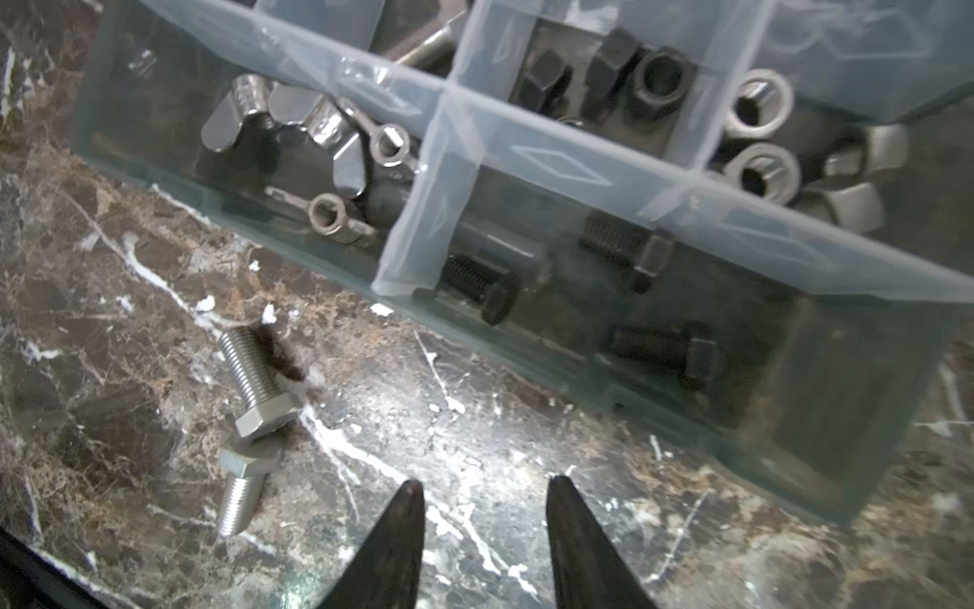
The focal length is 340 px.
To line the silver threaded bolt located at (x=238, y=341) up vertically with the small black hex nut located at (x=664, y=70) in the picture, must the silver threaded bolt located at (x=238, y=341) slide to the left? No
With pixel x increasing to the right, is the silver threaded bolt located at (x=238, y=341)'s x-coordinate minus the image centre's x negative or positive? Negative
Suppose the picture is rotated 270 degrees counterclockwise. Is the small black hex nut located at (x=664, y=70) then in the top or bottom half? Bottom
